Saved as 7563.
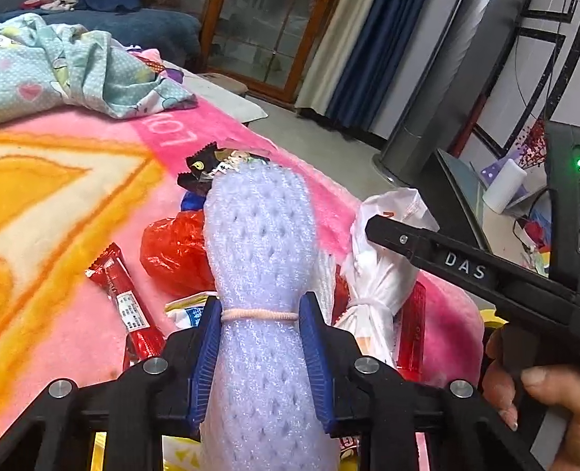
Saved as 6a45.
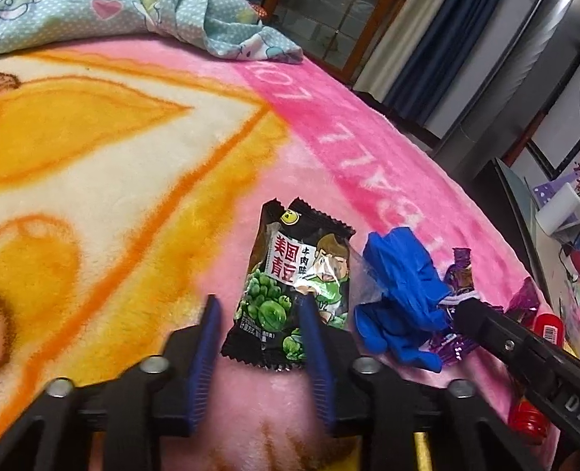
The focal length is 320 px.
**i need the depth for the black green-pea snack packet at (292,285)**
Looks like 11.9cm.

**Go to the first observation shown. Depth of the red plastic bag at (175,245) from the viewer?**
It's about 16.7cm away.

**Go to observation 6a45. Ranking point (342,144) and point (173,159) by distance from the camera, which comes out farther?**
Point (342,144) is the more distant one.

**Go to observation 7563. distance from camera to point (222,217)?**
Around 12.4cm.

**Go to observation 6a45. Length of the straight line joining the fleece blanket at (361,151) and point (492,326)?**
approx 18.1cm

